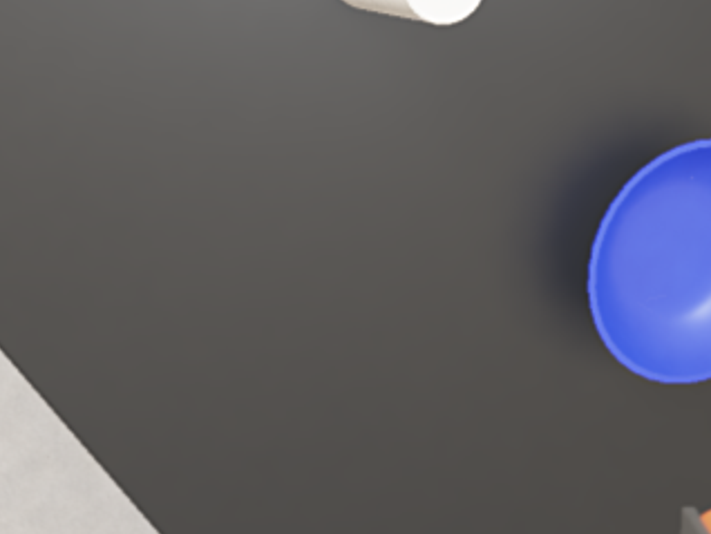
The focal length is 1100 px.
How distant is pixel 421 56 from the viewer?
48.1 centimetres

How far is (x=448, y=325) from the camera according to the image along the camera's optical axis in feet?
1.72

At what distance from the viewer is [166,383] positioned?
19.13 inches

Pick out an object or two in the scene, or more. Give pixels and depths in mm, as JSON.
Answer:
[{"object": "bowl", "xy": [696, 260], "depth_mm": 556}]

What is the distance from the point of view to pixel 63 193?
1.466ft

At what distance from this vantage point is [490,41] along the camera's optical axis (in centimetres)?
49.0

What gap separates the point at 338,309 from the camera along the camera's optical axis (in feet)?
1.65

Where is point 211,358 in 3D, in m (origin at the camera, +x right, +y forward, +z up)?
(-0.064, 0.489, -0.040)

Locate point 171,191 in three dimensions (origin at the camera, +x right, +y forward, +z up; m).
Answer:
(-0.078, 0.462, 0.032)

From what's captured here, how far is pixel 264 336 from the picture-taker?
495 mm

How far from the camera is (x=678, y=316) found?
1.838ft
